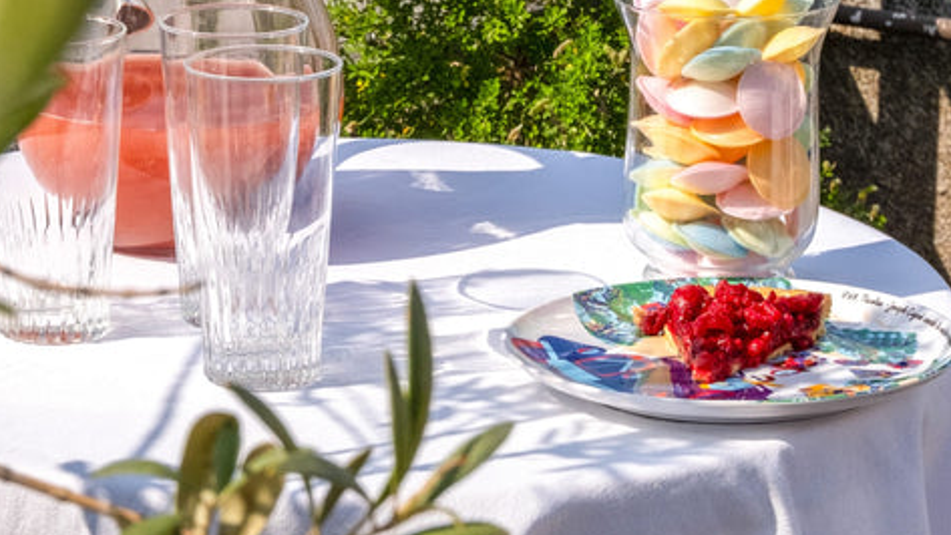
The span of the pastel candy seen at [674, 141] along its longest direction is 0.05 m.
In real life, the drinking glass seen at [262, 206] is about 0.15 m long.
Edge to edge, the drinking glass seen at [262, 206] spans 0.06 m.
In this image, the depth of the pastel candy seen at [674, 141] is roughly 1.18 m.
